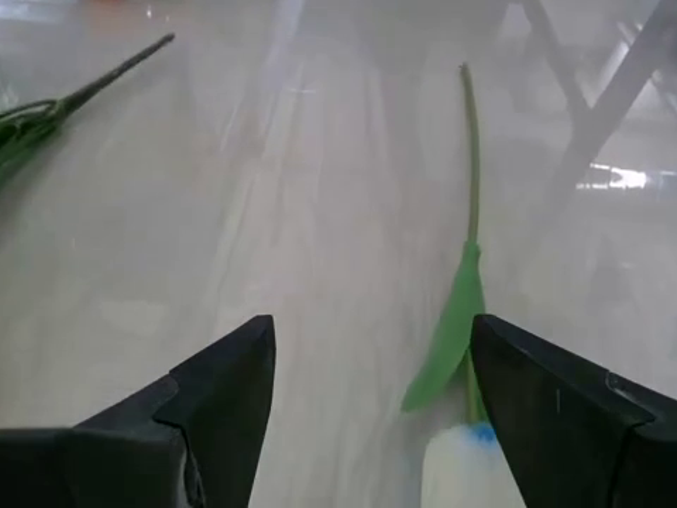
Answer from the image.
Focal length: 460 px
Along the camera's viewing axis, the spot at x=401, y=184 is 10.6 inches out.
In this image, the depth of the spot at x=21, y=373 is roughly 7.0 inches.
Along the camera's viewing axis, the spot at x=580, y=373 is 2.9 inches out.
The camera sees the spot at x=236, y=316 at a depth of 8.0 inches.
The spot at x=632, y=195 lies at a distance from the spot at x=236, y=316 of about 9.9 inches.
